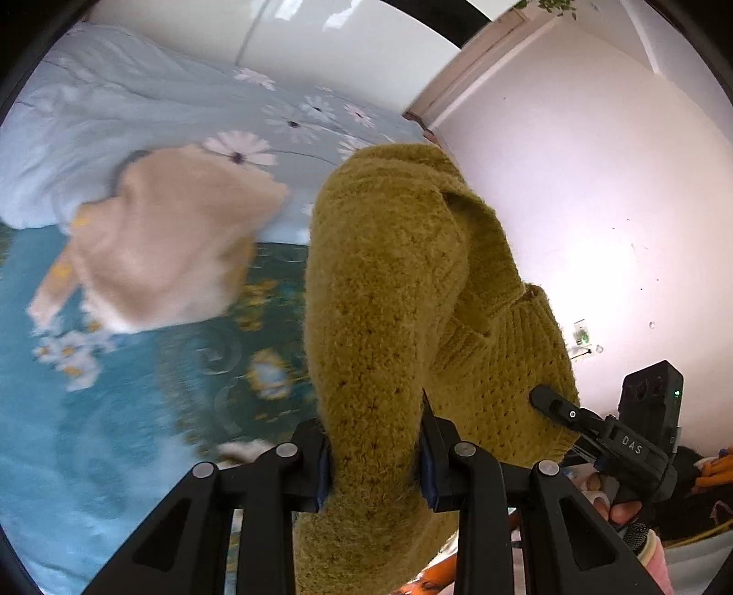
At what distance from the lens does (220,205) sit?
42.2cm

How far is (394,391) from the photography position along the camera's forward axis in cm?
8.3

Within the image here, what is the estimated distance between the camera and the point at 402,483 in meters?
0.08

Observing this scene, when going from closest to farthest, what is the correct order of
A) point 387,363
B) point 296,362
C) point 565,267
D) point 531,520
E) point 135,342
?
point 531,520 < point 387,363 < point 135,342 < point 296,362 < point 565,267

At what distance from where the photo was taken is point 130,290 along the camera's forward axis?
34.7 cm

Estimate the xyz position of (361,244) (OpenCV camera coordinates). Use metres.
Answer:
(-0.002, -0.022, 0.089)

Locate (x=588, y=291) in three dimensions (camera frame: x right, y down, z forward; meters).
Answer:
(1.393, -0.138, 1.373)

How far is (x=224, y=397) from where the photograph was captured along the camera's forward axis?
402mm

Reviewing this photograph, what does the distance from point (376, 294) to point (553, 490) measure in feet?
0.25

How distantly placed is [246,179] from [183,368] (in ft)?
1.26

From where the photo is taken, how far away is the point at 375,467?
0.08m

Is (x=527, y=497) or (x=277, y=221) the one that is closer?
(x=527, y=497)

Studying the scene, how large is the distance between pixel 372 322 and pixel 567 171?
6.903ft

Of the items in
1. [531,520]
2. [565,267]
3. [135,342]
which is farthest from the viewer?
[565,267]

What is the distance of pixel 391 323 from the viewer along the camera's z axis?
0.09 m

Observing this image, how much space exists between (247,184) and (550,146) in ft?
6.71

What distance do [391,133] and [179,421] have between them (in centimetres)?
121.3

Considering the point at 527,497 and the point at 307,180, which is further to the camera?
the point at 307,180

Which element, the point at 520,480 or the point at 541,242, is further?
the point at 541,242

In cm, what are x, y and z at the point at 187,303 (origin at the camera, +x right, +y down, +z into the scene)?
(-29.7, -1.6, 39.5)

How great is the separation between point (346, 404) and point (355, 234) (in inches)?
2.15

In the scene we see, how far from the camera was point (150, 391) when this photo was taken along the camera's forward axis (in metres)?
0.34

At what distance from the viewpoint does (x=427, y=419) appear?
0.304 feet
